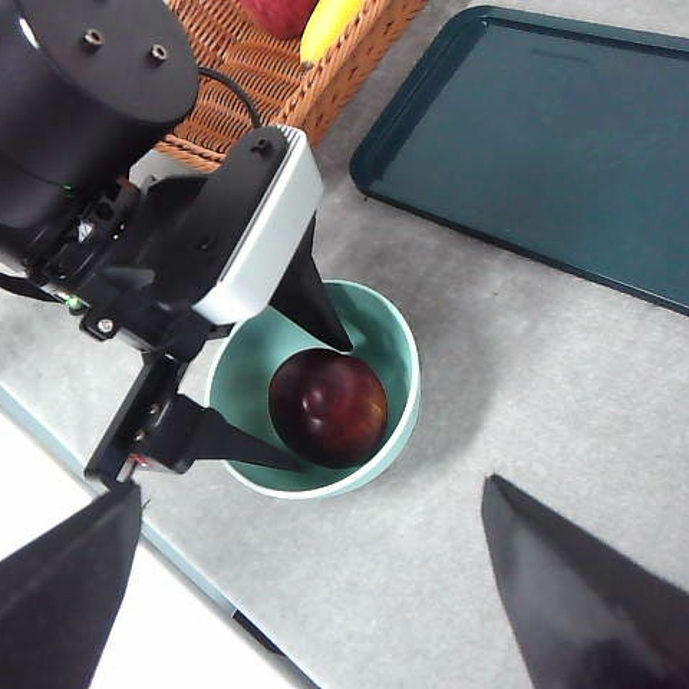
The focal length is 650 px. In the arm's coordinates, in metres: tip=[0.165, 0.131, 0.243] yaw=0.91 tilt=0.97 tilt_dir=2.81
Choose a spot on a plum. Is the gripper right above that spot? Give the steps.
Plum: pixel (329, 411)
Spot straight below the gripper: (514, 628)
Offset right in the picture ≈ -0.062 m
Offset up in the picture ≈ 0.091 m
Picture right, in the arm's axes = (cos(yaw), sin(yaw)) = (cos(0.91), sin(0.91)) = (0.614, 0.790)
Picture up, in the arm's axes = (-sin(yaw), cos(yaw)) = (-0.790, 0.614)
Move = offset right × picture right + offset up × picture up = -0.062 × (0.614, 0.790) + 0.091 × (-0.790, 0.614) = (-0.110, 0.007) m
Goal = tip + move = (0.165, 0.131) + (-0.110, 0.007) = (0.055, 0.138) m
Length of the move = √((-0.110)² + 0.007²) = 0.110 m
Lined up (within 0.02 m)? 0.110 ≥ 0.02, so no
